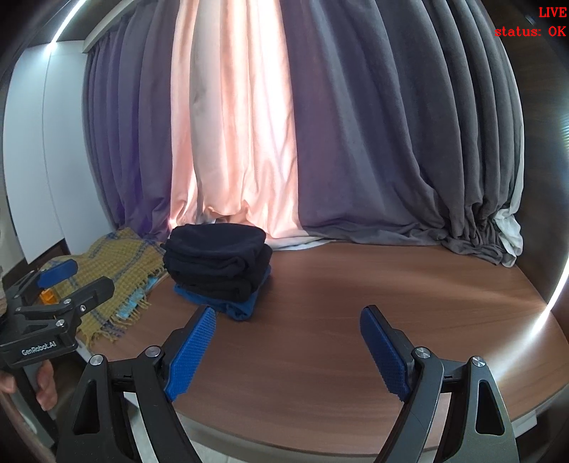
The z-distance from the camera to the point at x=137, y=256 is 666 millimetres.
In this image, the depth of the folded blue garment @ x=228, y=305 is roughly 456 millimetres.
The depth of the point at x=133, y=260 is 656 millimetres.
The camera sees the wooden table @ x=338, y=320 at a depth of 432 millimetres.
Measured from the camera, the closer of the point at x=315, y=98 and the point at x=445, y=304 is the point at x=445, y=304.
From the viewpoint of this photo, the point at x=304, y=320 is 445 millimetres away.
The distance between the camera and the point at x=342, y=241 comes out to 722 millimetres.
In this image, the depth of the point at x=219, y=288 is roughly 456 millimetres.
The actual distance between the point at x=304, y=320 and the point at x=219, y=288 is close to 194 millimetres.
